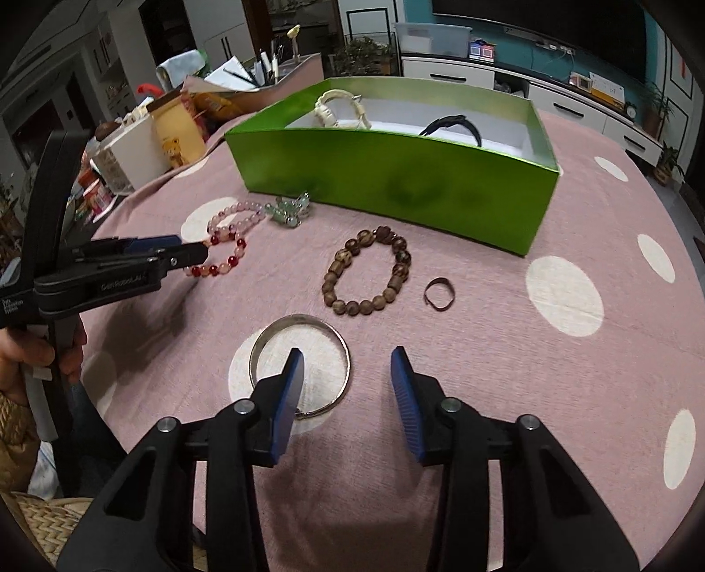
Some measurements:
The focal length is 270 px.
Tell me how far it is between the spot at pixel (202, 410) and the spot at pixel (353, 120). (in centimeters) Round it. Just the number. 40
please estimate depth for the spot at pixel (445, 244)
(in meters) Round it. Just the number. 0.19
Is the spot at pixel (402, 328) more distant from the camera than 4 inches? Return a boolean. True
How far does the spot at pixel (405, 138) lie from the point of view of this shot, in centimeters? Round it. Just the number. 15
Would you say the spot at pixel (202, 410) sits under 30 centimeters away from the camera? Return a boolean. True
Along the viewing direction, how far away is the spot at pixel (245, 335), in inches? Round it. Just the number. 6
